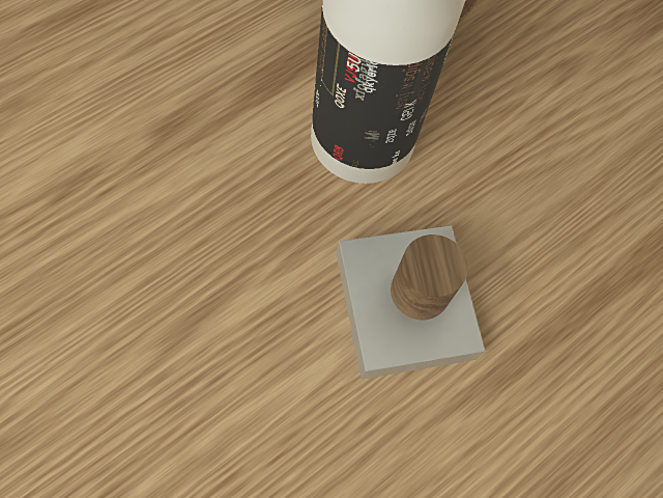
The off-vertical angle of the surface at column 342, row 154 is 0°.
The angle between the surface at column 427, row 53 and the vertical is 0°.
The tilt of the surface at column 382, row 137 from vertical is 0°.
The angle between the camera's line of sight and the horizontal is 67°.
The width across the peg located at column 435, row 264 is 1.1 inches.
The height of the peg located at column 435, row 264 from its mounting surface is 1.3 inches.
